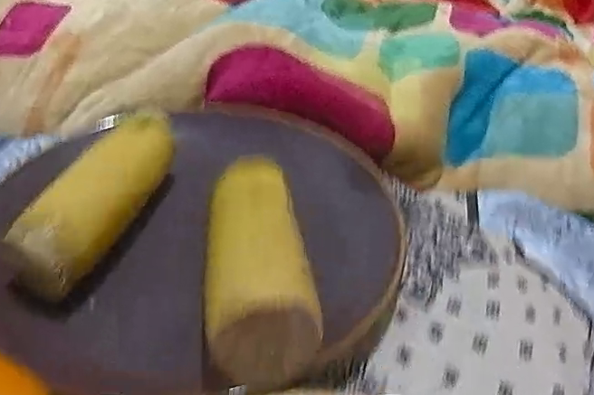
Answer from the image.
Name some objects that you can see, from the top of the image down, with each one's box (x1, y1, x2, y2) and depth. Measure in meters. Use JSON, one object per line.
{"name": "yellow corn cob", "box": [2, 113, 174, 302], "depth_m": 0.214}
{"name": "yellow corn cob", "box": [205, 157, 322, 389], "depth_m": 0.158}

